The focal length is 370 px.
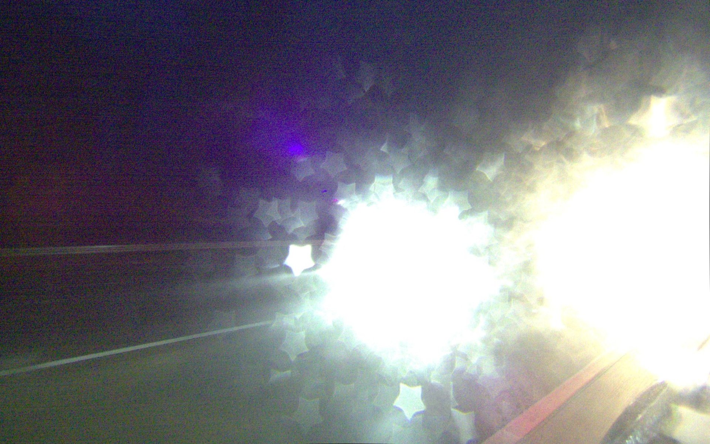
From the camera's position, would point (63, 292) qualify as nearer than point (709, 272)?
Yes

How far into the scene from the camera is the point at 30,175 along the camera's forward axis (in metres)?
22.4

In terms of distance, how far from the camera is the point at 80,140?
2306cm

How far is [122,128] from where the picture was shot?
36106 millimetres

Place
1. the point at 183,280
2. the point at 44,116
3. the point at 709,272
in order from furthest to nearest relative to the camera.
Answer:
the point at 44,116 → the point at 709,272 → the point at 183,280

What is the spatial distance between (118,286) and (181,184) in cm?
6311

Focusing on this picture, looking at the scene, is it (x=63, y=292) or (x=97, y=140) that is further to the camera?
(x=97, y=140)

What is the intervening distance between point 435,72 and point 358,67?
29 centimetres

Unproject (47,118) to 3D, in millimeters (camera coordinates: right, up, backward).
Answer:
(-26977, 8531, -32748)

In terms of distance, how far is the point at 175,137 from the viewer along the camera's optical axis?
30584 millimetres

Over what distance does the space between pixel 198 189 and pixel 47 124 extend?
148 feet

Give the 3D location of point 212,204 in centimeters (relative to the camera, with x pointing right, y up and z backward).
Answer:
(-1163, 112, -3101)

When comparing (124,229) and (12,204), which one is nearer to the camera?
(12,204)

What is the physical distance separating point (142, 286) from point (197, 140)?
2131cm

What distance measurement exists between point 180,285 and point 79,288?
207 cm

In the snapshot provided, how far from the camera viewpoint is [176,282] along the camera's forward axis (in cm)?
924

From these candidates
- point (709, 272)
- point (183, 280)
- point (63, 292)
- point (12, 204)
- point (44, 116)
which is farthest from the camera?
point (44, 116)

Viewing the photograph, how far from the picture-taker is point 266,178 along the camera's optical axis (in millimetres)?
30543

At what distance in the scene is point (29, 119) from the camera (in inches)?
1230

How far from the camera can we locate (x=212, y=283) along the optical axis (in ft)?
29.2

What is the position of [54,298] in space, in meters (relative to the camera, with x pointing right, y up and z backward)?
(-5.75, -1.50, -7.13)

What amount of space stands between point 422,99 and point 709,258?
2107 centimetres

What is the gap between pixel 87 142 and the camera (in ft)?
75.8
